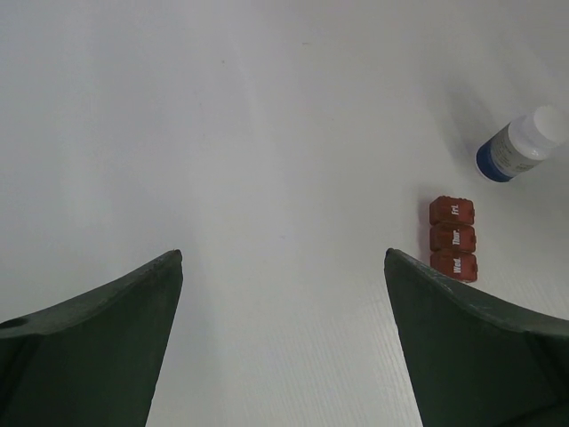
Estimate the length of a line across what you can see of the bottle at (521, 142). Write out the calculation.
Actual size ≈ 4.8 cm
Edge pixels: (509, 124), (536, 164)
Size in the image = √((536 - 509)² + (164 - 124)²) = 48 px
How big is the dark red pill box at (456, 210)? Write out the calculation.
Actual size ≈ 4.5 cm
Edge pixels: (429, 210), (474, 210)
Size in the image = 474 - 429 = 45 px
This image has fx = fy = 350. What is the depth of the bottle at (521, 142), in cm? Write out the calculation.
Depth = focal length × actual size / size in the image = 350 × 4.8 / 48 = 35.0 cm
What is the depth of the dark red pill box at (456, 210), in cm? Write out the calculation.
Depth = focal length × actual size / size in the image = 350 × 4.5 / 45 = 35.0 cm
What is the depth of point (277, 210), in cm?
36.3
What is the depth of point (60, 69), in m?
0.397
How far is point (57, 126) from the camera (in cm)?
37.4
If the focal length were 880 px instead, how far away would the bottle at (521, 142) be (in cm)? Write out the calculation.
Depth = focal length × actual size / size in the image = 880 × 4.8 / 48 = 88.0 cm
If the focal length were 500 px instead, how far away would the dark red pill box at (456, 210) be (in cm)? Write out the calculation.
Depth = focal length × actual size / size in the image = 500 × 4.5 / 45 = 50.0 cm
